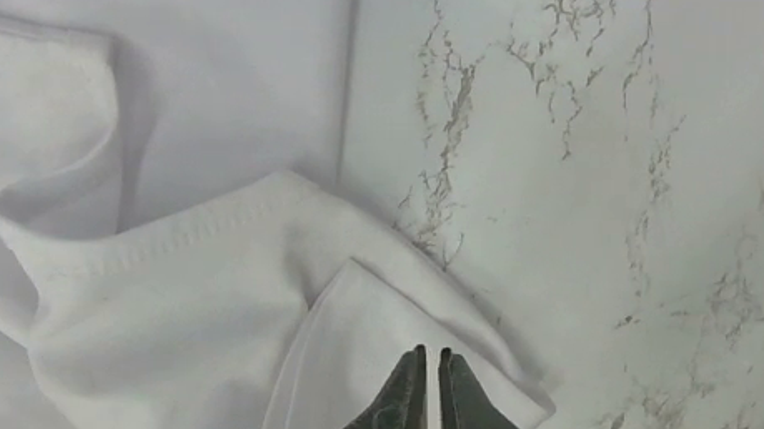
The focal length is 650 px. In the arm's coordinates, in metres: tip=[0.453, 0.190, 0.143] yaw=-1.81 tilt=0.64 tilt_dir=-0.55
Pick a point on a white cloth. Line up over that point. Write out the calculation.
White cloth: at (94, 350)
Where the gripper would land: (365, 248)
Gap right in the image ~ -0.098 m
Gap up in the image ~ -0.024 m
Image right, in the arm's axes = (cos(yaw), sin(yaw)) = (cos(-1.81), sin(-1.81)) = (-0.237, -0.972)
Image up, in the arm's axes = (-sin(yaw), cos(yaw)) = (0.972, -0.237)
Move = gap right * image right + gap up * image up = -0.098 * (-0.237, -0.972) + (-0.024) * (0.972, -0.237) = (0.000, 0.101) m
Target = tip + move = (0.453, 0.190) + (0.000, 0.101) = (0.453, 0.291) m
Length of the move = sqrt(0.000**2 + 0.101**2) = 0.101 m
Lined up before moving (within 0.02 m)? 0.101 >= 0.02, so no
